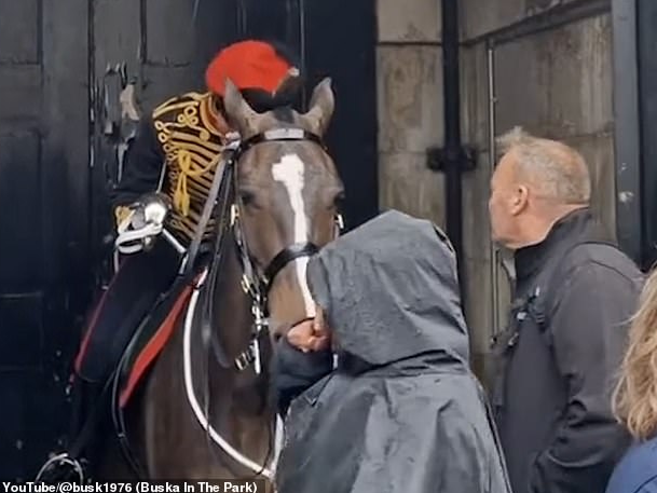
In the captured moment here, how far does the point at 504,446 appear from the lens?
22.9 feet

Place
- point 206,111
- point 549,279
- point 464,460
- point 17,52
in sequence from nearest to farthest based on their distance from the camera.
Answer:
point 464,460
point 549,279
point 206,111
point 17,52

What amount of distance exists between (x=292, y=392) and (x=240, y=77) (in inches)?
167

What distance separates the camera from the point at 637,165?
7.83m

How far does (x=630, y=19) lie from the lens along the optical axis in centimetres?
789

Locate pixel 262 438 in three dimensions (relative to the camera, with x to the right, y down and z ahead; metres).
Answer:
(-0.19, 0.54, 8.72)

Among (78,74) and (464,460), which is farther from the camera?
(78,74)

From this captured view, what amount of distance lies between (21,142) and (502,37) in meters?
1.99

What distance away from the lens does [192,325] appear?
905 cm

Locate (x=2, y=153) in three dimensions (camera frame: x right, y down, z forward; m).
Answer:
(-1.31, -0.37, 12.49)

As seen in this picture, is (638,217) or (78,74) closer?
(638,217)

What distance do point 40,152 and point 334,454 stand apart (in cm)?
768

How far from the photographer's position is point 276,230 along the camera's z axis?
8324mm

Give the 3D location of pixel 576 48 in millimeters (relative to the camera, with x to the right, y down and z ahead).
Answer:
(872, -698, 10898)

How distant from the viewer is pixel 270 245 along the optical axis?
831cm

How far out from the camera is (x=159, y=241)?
10076 millimetres

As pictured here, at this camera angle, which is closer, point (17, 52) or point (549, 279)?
point (549, 279)

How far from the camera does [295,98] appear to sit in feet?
31.6

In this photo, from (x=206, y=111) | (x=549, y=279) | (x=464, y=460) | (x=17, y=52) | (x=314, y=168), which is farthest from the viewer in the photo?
(x=17, y=52)

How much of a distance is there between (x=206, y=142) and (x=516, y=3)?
228cm

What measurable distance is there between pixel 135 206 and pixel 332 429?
4.74 m

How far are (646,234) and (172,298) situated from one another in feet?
7.02

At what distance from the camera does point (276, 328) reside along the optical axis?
7652 millimetres
